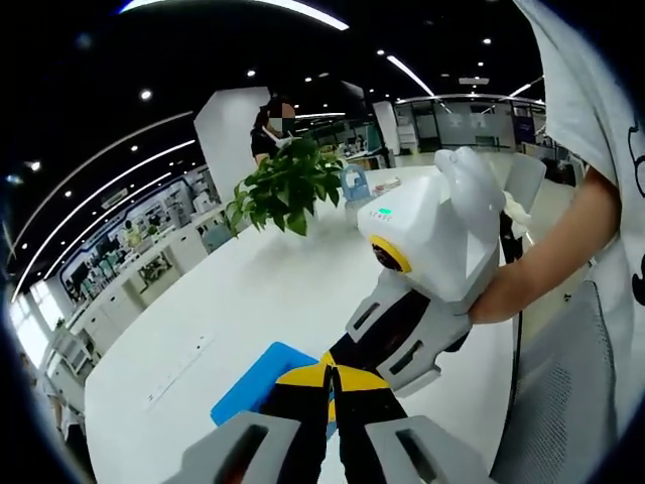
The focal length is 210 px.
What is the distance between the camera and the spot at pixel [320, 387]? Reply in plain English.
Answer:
The distance between the lens and the spot at pixel [320, 387] is 0.08 m.
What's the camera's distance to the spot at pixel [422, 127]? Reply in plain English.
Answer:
Along the camera's viewing axis, the spot at pixel [422, 127] is 4.34 m out.
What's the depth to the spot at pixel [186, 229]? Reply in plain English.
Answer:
The distance between the lens and the spot at pixel [186, 229] is 2.07 m.
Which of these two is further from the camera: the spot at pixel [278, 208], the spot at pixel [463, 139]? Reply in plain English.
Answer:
Looking at the spot at pixel [278, 208] and the spot at pixel [463, 139], the one further back is the spot at pixel [463, 139].
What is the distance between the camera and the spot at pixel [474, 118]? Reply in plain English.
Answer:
The image puts the spot at pixel [474, 118] at a depth of 3.67 m.
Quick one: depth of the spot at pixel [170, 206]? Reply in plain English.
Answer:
The distance from the camera to the spot at pixel [170, 206] is 2.25 m.
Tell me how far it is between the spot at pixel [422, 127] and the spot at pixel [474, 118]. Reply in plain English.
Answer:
The segment joining the spot at pixel [422, 127] and the spot at pixel [474, 118] has a length of 1.51 m.
